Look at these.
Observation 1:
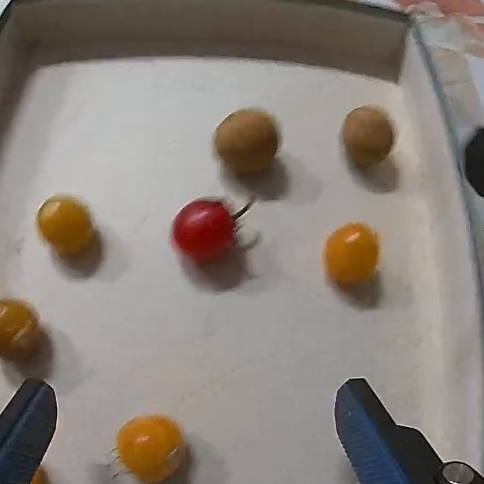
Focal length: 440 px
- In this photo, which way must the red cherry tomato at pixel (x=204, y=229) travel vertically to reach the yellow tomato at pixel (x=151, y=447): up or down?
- down
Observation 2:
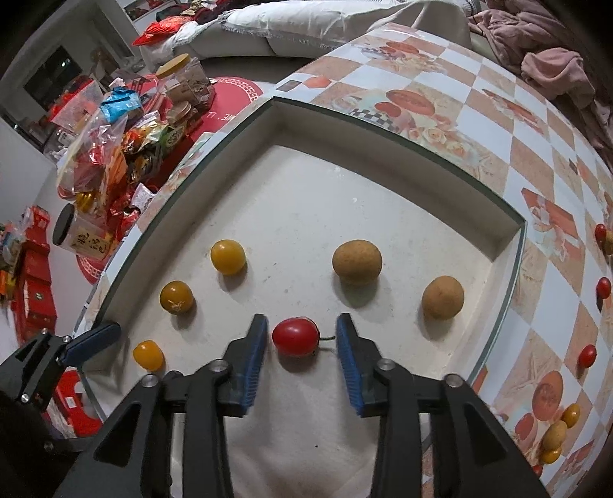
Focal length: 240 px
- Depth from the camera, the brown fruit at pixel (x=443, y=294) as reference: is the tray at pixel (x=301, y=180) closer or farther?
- farther
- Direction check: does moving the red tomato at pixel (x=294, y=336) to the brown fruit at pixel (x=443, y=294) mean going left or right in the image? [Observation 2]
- right
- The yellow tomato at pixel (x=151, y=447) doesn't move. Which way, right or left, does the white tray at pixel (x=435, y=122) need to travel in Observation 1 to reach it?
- left
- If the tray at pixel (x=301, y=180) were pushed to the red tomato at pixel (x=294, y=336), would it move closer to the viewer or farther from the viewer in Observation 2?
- closer
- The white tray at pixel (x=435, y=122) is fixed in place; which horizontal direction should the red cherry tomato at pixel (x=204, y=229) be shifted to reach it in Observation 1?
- right
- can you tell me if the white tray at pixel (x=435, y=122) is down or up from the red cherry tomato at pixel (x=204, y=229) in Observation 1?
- up
